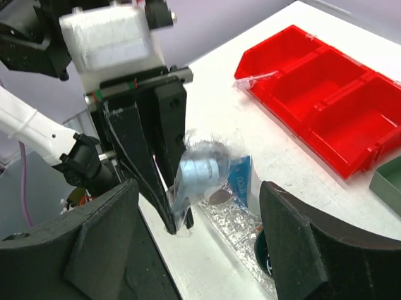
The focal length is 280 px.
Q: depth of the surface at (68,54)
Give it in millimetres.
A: 266 millimetres
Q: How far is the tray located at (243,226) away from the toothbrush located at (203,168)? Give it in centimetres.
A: 37.0 centimetres
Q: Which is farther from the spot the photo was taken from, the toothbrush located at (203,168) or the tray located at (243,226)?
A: the tray
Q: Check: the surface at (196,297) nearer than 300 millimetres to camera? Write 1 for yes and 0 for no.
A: 0
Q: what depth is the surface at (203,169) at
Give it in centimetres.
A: 15.0 centimetres
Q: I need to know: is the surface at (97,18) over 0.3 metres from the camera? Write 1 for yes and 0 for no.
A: 0
